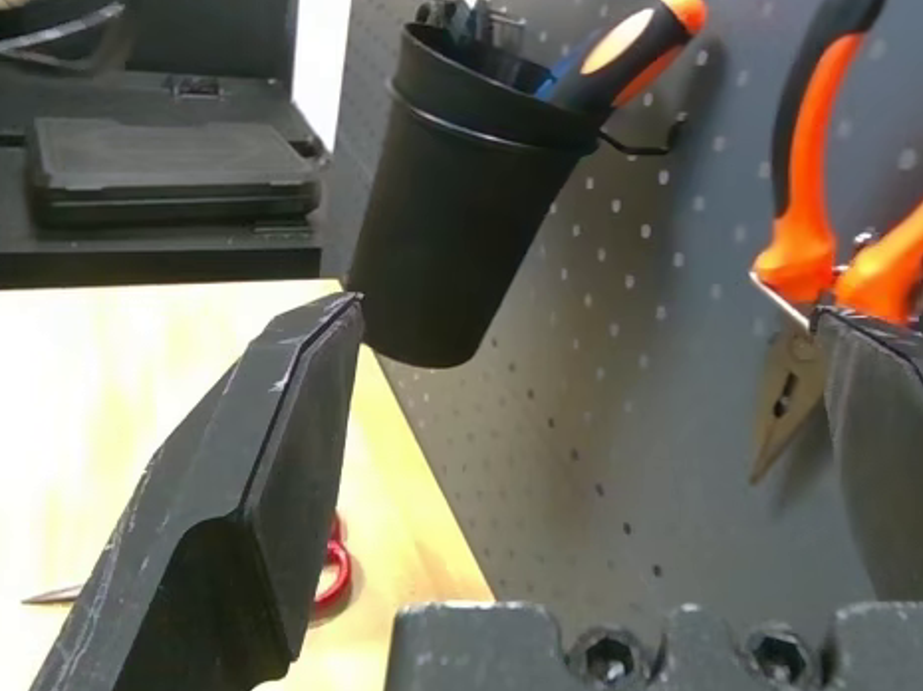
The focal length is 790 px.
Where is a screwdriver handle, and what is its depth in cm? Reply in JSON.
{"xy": [620, 64], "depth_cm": 27.8}
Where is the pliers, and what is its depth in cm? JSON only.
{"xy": [888, 278], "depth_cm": 21.0}
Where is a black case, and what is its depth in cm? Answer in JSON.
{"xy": [108, 173], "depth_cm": 90.5}
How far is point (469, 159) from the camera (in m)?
0.275
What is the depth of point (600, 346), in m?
0.365
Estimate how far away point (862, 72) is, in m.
0.238
